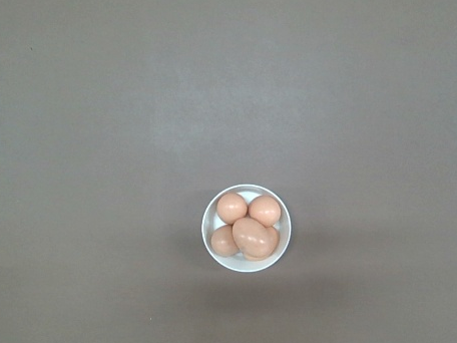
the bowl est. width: 12.0 cm
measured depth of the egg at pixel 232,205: 50.5 cm
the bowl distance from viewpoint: 53.0 cm
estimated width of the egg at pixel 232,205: 4.1 cm
